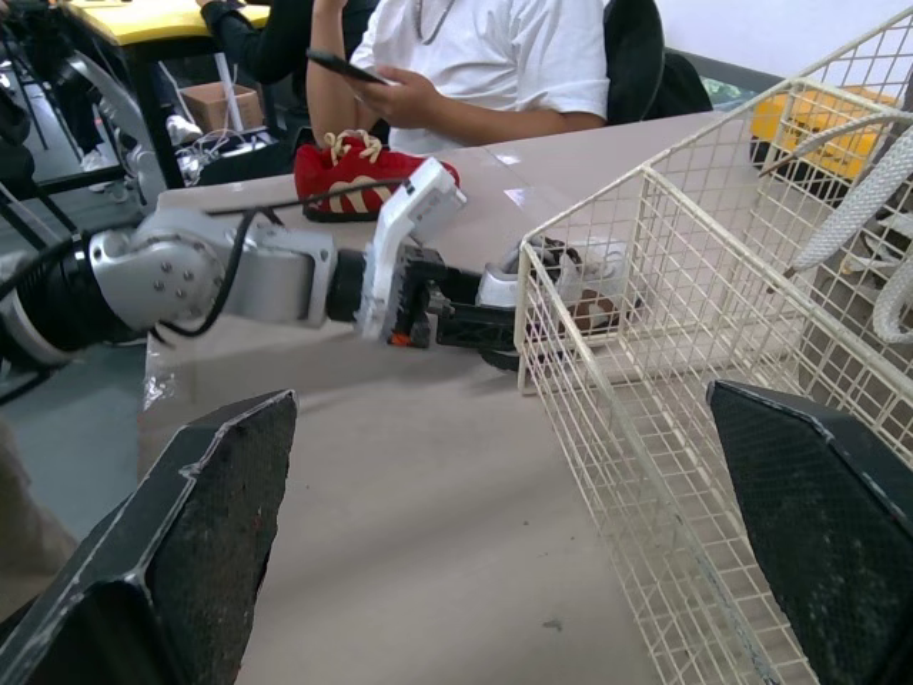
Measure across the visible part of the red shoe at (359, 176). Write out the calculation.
True size: about 8.8 cm
Edge pixels: (359, 132), (359, 220)
Size in the image = 220 - 132 = 88 px
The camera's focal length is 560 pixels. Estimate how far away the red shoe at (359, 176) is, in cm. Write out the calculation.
Distance = focal length * true size / size in the image = 560 * 8.8 / 88 = 56.0 cm
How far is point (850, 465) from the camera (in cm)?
6.6
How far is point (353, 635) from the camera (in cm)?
23.8
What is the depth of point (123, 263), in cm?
29.7
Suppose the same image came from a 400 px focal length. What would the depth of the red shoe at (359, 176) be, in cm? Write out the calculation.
Distance = focal length * true size / size in the image = 400 * 8.8 / 88 = 40.0 cm
